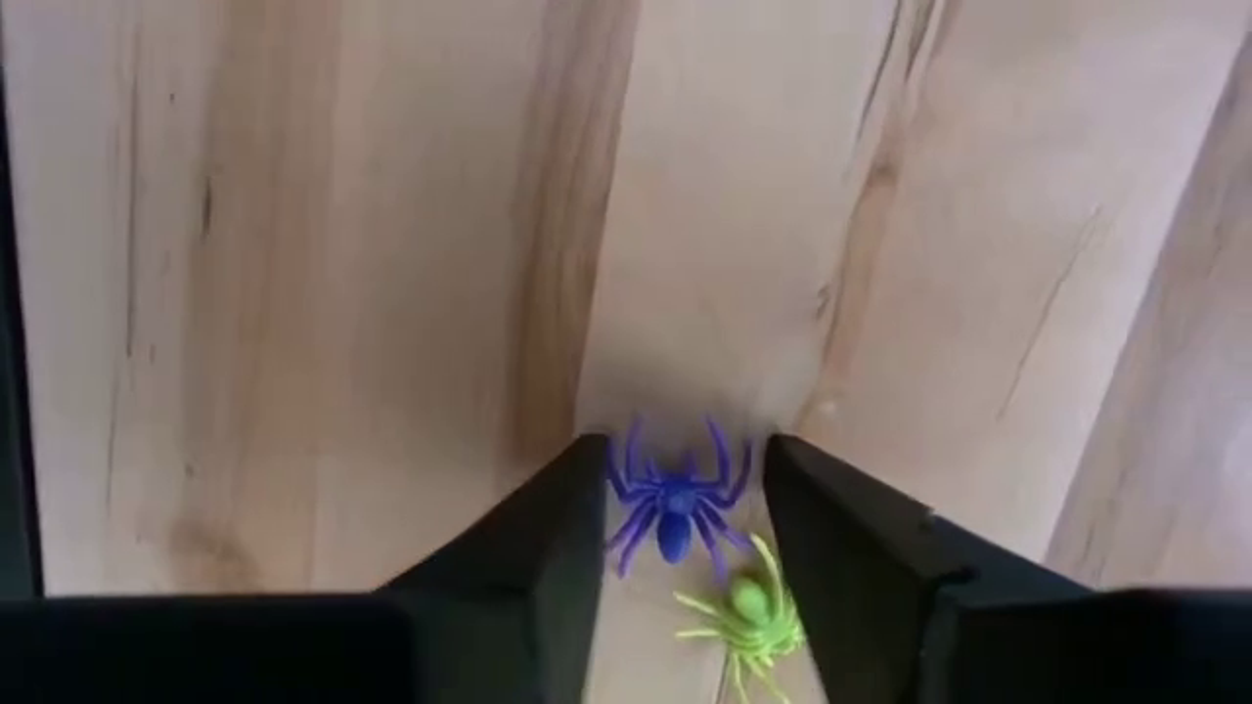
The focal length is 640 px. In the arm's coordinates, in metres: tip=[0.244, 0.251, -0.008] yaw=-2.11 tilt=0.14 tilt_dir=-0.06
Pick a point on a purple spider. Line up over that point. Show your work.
Purple spider: pixel (675, 499)
Where the gripper would land: (700, 459)
Offset right in the image: about -0.004 m
Offset up in the image: about -0.006 m
Image right, in the arm's axes = (cos(yaw), sin(yaw)) = (cos(-2.11), sin(-2.11)) = (-0.513, -0.858)
Image up, in the arm's axes = (-sin(yaw), cos(yaw)) = (0.858, -0.513)
Move = offset right * image right + offset up * image up = -0.004 * (-0.513, -0.858) + (-0.006) * (0.858, -0.513) = (-0.003, 0.007) m
Goal = tip + move = (0.244, 0.251) + (-0.003, 0.007) = (0.241, 0.258) m
Distance to move = sqrt((-0.003)^2 + 0.007^2) = 0.008 m
Lined up before the move (within 0.02 m)? 0.008 < 0.02, so yes
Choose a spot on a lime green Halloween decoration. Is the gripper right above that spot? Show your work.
Lime green Halloween decoration: pixel (754, 618)
Where the gripper would land: (700, 459)
Offset right in the image: about 0.010 m
Offset up in the image: about -0.030 m
Image right, in the arm's axes = (cos(yaw), sin(yaw)) = (cos(-2.11), sin(-2.11)) = (-0.513, -0.858)
Image up, in the arm's axes = (-sin(yaw), cos(yaw)) = (0.858, -0.513)
Move = offset right * image right + offset up * image up = 0.010 * (-0.513, -0.858) + (-0.030) * (0.858, -0.513) = (-0.031, 0.007) m
Goal = tip + move = (0.244, 0.251) + (-0.031, 0.007) = (0.213, 0.258) m
Distance to move = sqrt((-0.031)^2 + 0.007^2) = 0.032 m
Lined up (within 0.02 m)? 0.032 >= 0.02, so no
